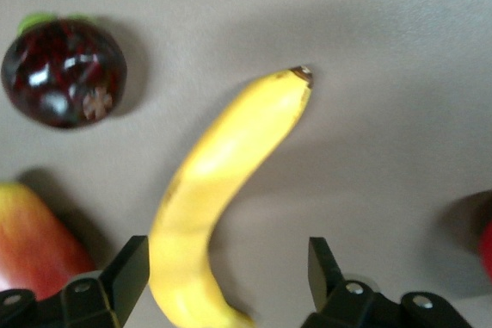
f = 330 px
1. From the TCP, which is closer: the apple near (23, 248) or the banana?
banana
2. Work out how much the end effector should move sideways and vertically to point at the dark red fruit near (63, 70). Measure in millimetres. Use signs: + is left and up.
[80, 93]
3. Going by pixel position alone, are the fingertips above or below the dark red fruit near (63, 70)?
below
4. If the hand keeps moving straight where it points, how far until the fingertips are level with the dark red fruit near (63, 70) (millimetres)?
5
